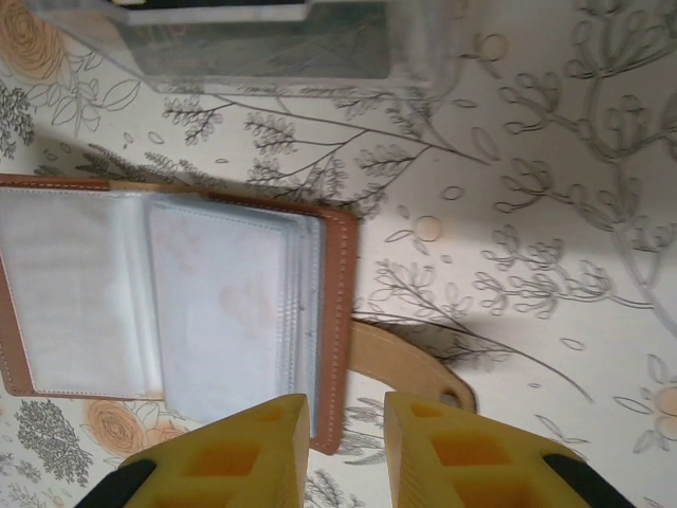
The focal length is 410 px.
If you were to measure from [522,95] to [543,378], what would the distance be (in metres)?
0.09

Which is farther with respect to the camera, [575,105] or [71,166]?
[71,166]

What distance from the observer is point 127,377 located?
18.3cm

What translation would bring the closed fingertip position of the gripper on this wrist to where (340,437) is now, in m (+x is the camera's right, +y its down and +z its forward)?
(-0.002, 0.040, 0.076)

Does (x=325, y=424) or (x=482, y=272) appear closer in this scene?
(x=482, y=272)

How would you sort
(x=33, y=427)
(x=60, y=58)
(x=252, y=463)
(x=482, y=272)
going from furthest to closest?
(x=33, y=427), (x=60, y=58), (x=482, y=272), (x=252, y=463)

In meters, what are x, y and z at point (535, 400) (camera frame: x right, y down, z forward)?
(0.067, 0.051, 0.141)

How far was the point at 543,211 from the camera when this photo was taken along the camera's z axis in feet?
0.40

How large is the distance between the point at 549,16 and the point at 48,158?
0.20 metres

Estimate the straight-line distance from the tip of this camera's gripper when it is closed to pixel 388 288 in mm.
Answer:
59

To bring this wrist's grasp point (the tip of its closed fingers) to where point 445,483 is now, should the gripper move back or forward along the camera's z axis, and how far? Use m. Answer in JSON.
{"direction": "back", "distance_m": 0.037}

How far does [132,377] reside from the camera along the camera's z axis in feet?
0.60

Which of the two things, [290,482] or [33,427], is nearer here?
[290,482]

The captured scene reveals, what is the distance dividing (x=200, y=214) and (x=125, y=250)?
0.139 ft

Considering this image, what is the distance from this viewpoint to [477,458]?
0.234 ft

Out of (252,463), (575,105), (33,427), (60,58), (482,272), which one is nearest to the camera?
(252,463)

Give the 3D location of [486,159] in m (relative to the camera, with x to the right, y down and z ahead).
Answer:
(0.043, -0.028, 0.122)

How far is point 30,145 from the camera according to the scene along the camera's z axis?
0.18m

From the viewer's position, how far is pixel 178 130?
0.500ft

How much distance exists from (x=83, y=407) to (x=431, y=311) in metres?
0.20

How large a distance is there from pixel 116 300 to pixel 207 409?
0.194ft

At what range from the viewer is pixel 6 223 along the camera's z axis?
0.16 m

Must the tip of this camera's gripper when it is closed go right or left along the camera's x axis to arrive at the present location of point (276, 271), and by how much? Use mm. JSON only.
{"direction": "left", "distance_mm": 23}

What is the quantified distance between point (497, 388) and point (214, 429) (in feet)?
0.35

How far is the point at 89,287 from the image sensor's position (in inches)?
6.80

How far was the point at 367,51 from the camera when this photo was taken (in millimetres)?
123

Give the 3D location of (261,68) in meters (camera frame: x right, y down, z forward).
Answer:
(-0.026, -0.061, 0.135)
